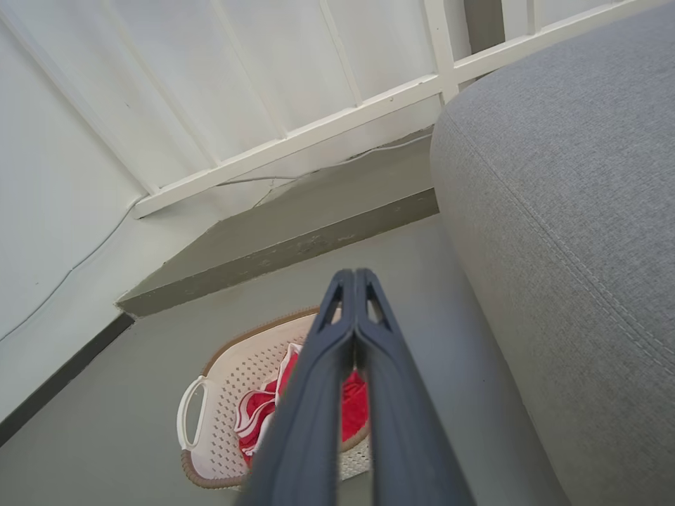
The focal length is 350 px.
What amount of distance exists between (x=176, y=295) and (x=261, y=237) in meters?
0.295

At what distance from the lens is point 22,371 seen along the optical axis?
0.847m

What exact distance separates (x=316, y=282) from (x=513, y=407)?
1.585ft

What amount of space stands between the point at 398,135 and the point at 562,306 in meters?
0.932

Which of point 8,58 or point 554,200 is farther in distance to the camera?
point 8,58

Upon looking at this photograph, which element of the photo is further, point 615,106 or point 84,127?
point 84,127

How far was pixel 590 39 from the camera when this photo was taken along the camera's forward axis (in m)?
0.391

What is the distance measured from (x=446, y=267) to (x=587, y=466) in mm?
478

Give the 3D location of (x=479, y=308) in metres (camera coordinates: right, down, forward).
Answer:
(0.247, 0.096, 0.600)

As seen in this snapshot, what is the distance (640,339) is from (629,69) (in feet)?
0.902

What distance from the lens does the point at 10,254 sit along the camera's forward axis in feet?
2.572

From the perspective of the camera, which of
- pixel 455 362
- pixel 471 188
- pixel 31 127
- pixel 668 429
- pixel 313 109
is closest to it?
pixel 668 429

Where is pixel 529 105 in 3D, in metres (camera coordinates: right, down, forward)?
(0.206, -0.158, 0.363)

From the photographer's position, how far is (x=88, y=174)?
2.816ft

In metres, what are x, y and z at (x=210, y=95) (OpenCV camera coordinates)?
(-0.370, -0.460, 1.003)

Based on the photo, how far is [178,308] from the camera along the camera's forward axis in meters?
0.981

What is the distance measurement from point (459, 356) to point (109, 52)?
3.417ft

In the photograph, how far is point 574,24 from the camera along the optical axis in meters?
0.721

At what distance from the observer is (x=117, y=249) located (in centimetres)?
94.6

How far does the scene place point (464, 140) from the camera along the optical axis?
1.403 feet

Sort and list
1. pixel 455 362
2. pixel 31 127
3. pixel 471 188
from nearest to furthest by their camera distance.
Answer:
pixel 471 188
pixel 455 362
pixel 31 127

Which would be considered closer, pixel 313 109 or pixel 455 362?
pixel 455 362

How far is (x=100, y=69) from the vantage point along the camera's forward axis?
828 millimetres
